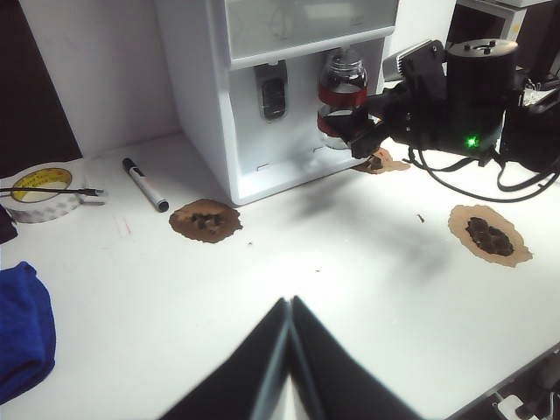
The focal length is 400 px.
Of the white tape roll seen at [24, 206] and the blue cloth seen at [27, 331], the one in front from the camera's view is the blue cloth.
